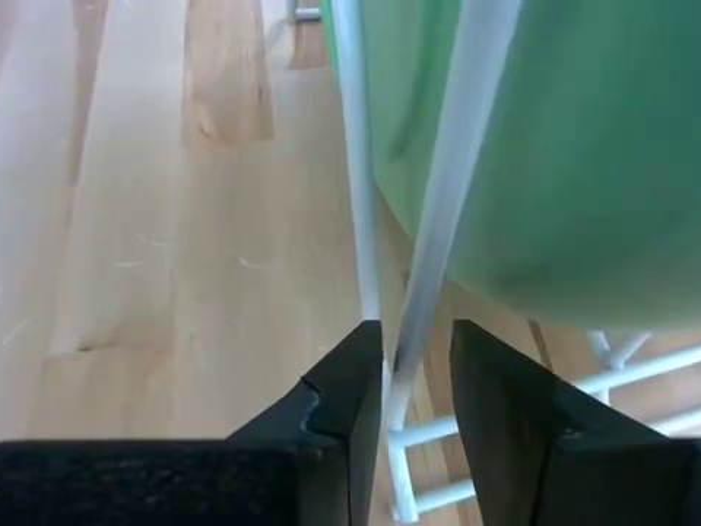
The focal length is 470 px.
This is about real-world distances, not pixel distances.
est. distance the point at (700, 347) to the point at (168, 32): 29.3cm.
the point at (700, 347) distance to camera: 16.3cm.
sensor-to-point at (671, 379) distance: 15.8cm.
